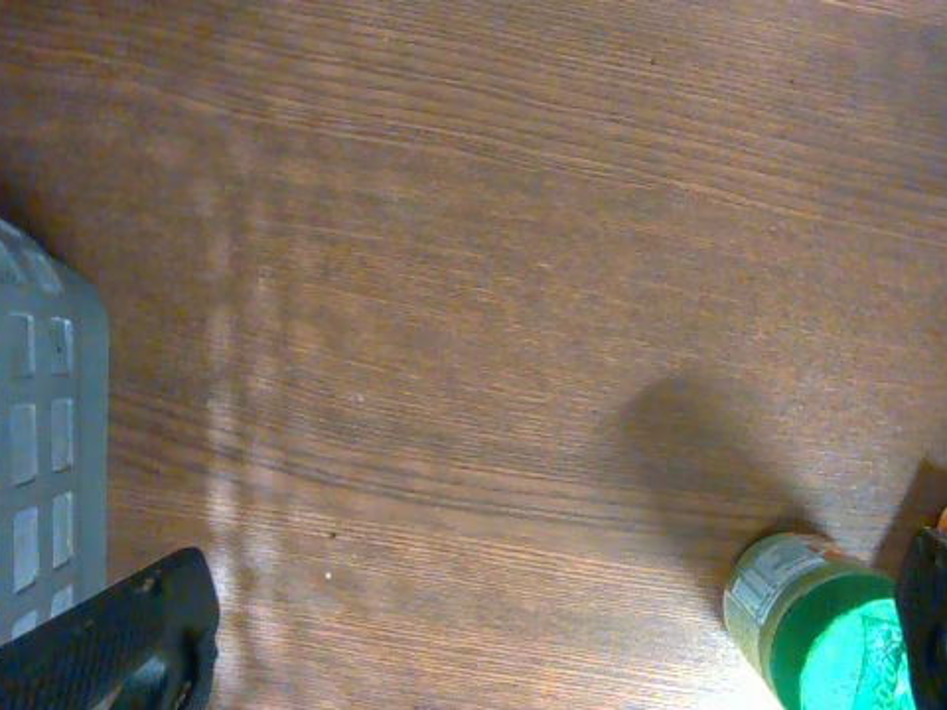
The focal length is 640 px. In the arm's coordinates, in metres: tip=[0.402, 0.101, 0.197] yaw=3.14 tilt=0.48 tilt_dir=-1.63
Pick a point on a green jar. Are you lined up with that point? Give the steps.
Green jar: at (809, 608)
Spot straight below the gripper: (526, 437)
Error right in the image: about 0.104 m
Error up in the image: about -0.056 m
Image right, in the arm's axes = (cos(yaw), sin(yaw)) = (cos(3.14), sin(3.14)) = (-1.000, 0.002)
Image up, in the arm's axes = (-sin(yaw), cos(yaw)) = (-0.002, -1.000)
Move = error right * image right + error up * image up = 0.104 * (-1.000, 0.002) + (-0.056) * (-0.002, -1.000) = (-0.104, 0.056) m
Target = tip + move = (0.402, 0.101) + (-0.104, 0.056) = (0.298, 0.157) m
Length of the move = sqrt((-0.104)^2 + 0.056^2) = 0.118 m
Lined up (within 0.02 m)? 0.118 >= 0.02, so no
